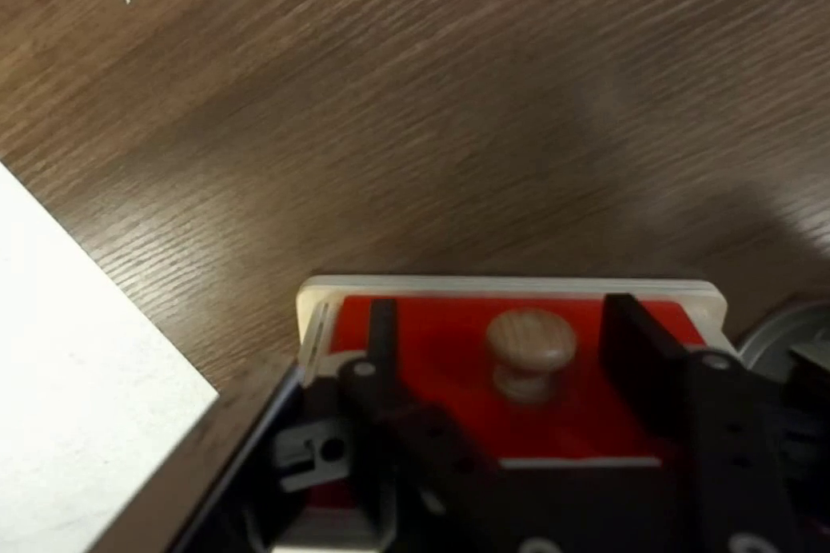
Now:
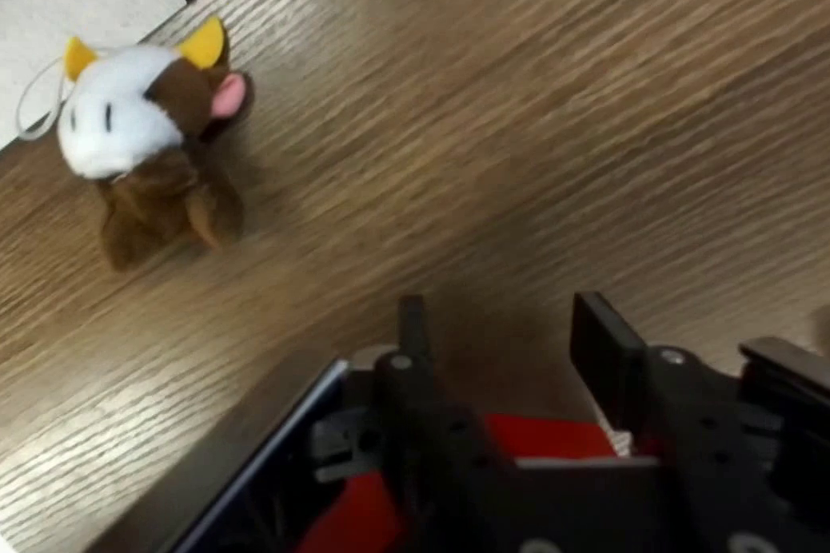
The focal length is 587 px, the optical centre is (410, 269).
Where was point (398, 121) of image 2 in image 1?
out of view
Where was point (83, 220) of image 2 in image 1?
out of view
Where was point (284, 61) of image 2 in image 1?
out of view
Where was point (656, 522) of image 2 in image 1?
on the gripper
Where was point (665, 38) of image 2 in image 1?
out of view
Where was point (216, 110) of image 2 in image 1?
out of view
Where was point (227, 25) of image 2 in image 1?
out of view
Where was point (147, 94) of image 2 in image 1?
out of view
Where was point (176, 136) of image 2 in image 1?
out of view
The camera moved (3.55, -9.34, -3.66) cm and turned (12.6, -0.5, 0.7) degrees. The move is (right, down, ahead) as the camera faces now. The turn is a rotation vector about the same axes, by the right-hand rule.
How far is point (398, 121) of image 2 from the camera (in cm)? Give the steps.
In image 1: out of view, so can't triangulate
Estimated depth ≈ 17.6 cm
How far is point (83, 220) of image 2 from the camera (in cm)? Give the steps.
In image 1: out of view, so can't triangulate
Estimated depth ≈ 19.7 cm
